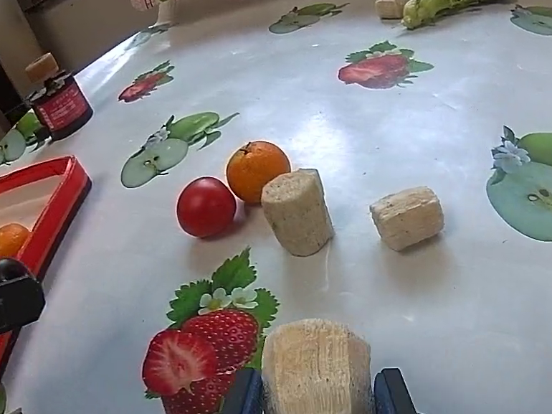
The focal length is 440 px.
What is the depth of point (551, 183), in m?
0.21
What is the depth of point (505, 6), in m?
0.37
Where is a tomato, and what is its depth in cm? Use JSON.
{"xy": [205, 208], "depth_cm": 22.2}
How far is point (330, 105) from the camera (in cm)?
29.9
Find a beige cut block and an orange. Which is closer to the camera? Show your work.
Beige cut block: at (317, 367), depth: about 11.3 cm
Orange: at (257, 162), depth: about 22.7 cm
Compare the depths: 11.3 < 22.7
Closer to the camera: beige cut block
